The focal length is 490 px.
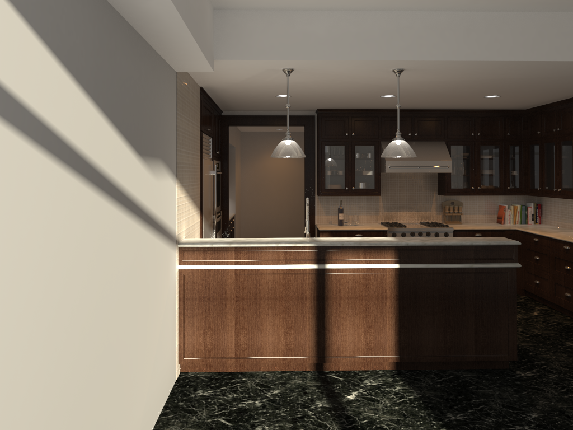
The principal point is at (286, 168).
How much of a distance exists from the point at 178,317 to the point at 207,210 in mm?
1930

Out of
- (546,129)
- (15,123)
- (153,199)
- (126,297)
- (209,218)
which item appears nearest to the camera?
(15,123)

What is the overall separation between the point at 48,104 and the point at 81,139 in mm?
310

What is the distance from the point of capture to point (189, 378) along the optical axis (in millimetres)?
4011

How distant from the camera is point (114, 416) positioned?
2.46 metres

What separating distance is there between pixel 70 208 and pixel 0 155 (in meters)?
0.53

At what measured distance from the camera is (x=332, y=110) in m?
7.13

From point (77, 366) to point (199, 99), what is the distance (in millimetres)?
3572

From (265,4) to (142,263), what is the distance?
2189mm

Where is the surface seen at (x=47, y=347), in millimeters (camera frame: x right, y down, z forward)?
(-838, 631, 1735)

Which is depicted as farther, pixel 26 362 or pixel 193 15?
pixel 193 15

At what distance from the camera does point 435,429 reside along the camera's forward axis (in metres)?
3.21

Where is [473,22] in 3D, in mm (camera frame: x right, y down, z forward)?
(1545, -1205, 4077)

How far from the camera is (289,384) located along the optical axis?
3901mm

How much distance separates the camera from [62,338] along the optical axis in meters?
1.86

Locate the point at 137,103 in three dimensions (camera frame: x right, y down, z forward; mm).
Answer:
(-866, -377, 2869)

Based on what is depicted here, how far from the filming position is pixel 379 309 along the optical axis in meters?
4.12

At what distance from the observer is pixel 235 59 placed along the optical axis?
4024 millimetres

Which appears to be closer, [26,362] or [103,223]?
[26,362]

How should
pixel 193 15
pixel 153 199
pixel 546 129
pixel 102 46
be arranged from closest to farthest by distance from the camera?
1. pixel 102 46
2. pixel 193 15
3. pixel 153 199
4. pixel 546 129

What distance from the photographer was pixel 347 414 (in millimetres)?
3419

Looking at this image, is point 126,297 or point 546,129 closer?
point 126,297

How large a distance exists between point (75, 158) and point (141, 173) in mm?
979
